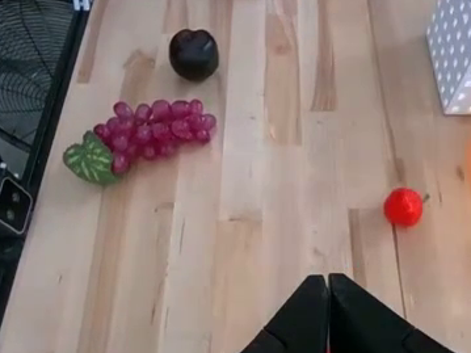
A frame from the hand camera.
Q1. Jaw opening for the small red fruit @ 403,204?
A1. 0.035 metres

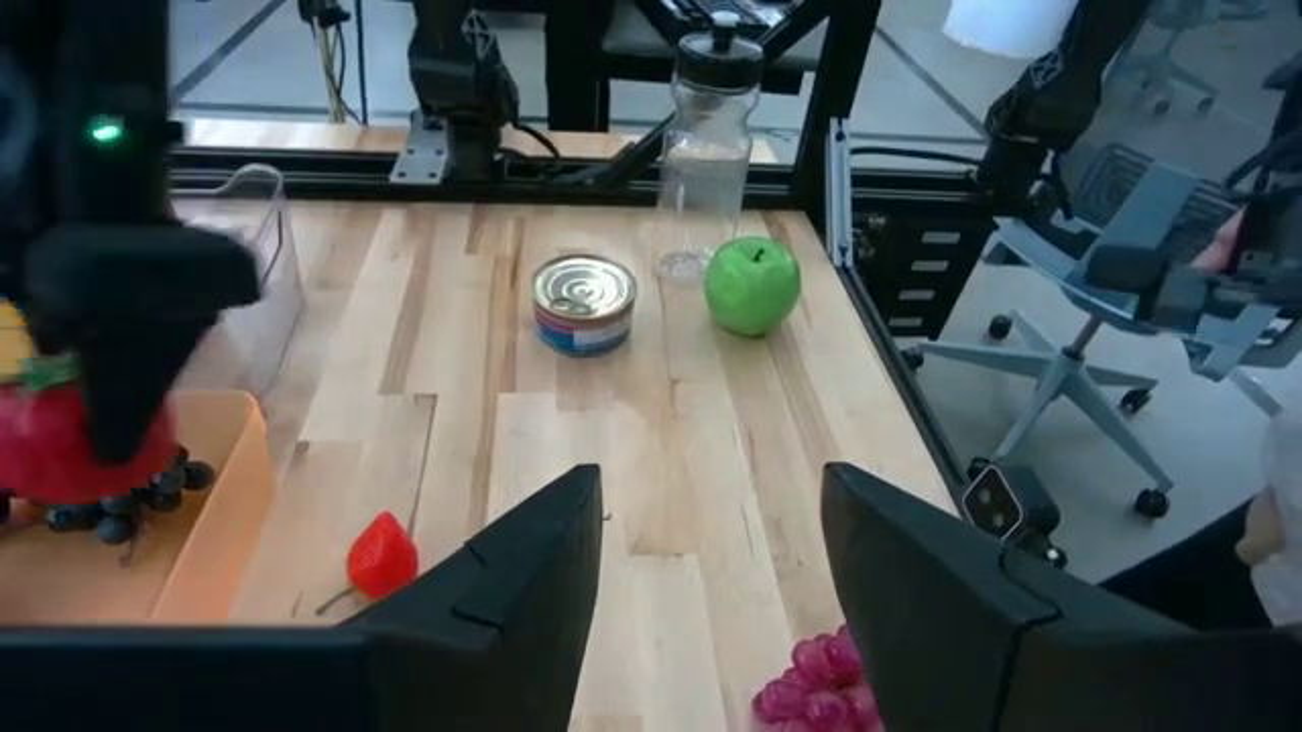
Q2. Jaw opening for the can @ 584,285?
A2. 0.074 metres

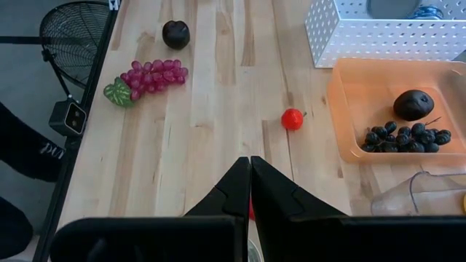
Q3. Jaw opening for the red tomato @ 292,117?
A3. 0.037 metres

